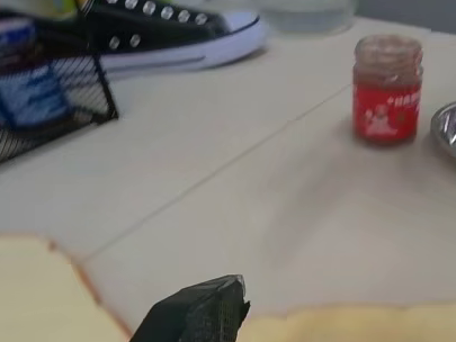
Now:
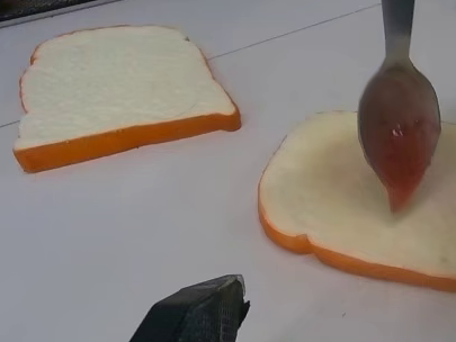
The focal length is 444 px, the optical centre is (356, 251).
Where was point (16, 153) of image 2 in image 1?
out of view
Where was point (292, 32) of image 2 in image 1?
[170, 203]
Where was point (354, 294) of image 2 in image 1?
out of view
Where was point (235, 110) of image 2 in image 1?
out of view
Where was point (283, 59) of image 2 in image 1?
[169, 244]
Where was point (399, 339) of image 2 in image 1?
out of view
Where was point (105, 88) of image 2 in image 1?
out of view
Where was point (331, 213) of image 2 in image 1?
out of view
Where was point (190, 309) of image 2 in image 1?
on the gripper
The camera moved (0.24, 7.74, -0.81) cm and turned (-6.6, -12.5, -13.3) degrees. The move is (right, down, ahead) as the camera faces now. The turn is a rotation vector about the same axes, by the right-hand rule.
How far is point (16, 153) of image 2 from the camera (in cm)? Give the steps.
Same point in image 1: out of view, so can't triangulate
Depth ≈ 21.0 cm
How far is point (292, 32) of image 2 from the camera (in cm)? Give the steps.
Same point in image 1: (170, 203)
Lens distortion: too large to triangulate
Depth ≈ 34.3 cm
